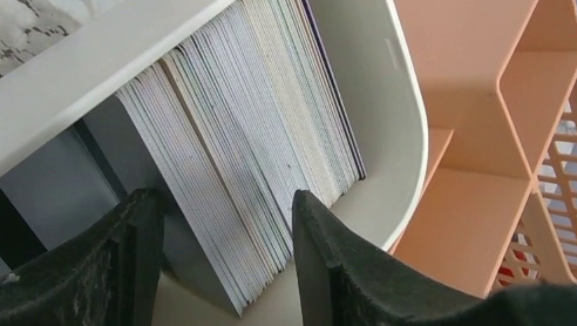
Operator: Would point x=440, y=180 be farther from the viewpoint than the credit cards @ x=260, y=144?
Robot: Yes
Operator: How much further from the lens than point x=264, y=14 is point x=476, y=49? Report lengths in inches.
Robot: 2.6 in
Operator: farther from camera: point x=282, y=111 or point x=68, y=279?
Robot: Point x=282, y=111
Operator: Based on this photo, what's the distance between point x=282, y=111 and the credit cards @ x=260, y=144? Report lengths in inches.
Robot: 0.5 in
